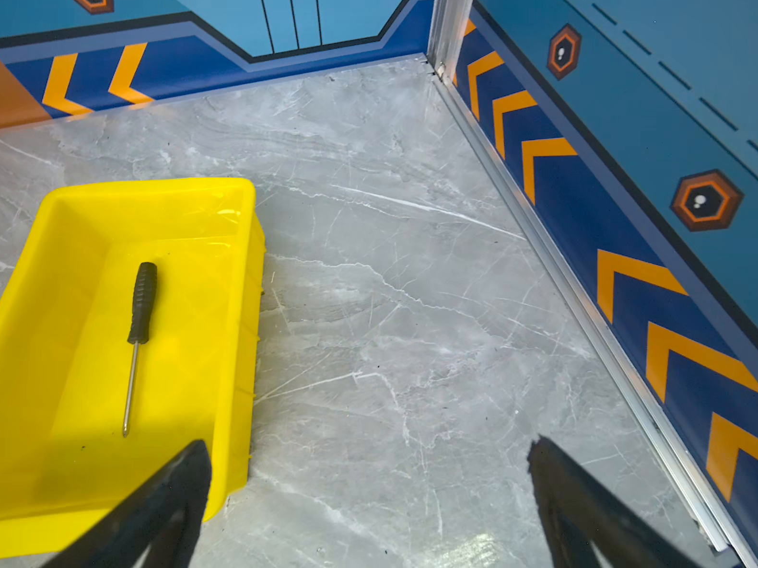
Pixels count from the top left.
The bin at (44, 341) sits 30.7 cm from the gripper's fingertips.
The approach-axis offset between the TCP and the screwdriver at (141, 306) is 18.5 cm.
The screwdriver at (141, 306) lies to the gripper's left.
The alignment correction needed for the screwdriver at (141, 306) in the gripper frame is 21.1 cm to the left and 6.5 cm down.
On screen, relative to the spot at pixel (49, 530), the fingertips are higher.
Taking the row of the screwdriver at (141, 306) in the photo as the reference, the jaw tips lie below it.
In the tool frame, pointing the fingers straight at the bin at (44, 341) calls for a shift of 26.3 cm to the left and 7.0 cm down.
